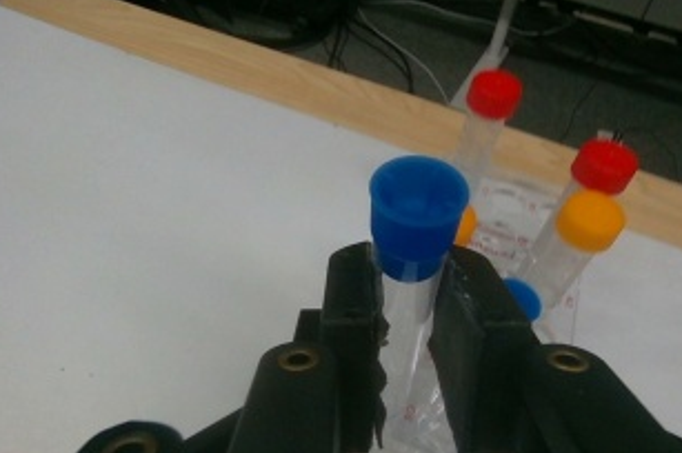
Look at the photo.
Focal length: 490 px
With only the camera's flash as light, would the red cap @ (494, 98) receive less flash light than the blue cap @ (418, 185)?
Yes
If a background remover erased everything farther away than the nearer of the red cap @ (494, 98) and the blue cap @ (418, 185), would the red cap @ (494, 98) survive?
No
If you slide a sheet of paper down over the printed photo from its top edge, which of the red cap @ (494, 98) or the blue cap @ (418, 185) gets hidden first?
The red cap
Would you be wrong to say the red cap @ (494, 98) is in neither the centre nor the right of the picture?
Yes
